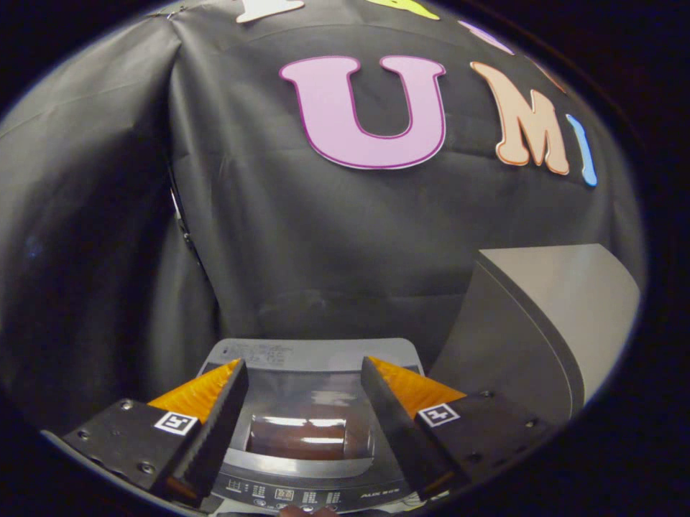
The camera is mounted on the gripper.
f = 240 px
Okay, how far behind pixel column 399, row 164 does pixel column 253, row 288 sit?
7.8 centimeters

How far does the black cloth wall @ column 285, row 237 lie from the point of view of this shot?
30.6 centimeters

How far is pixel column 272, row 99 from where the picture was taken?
21.3 centimeters

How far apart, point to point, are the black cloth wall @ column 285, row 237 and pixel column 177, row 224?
16.1 centimeters

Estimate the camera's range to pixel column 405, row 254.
32.2 centimeters

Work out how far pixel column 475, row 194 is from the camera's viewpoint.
27.1 centimeters

